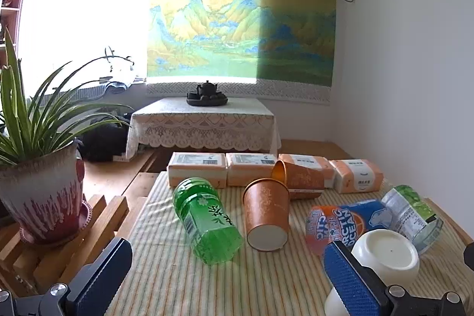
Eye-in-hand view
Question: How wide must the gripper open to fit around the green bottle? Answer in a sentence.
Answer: The real-world width of the green bottle is close to 53 mm.

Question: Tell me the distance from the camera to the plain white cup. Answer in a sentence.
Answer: Measured from the camera, the plain white cup is 165 mm away.

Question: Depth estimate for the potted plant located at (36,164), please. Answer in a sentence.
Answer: From the look of it, the potted plant located at (36,164) is 224 mm from the camera.

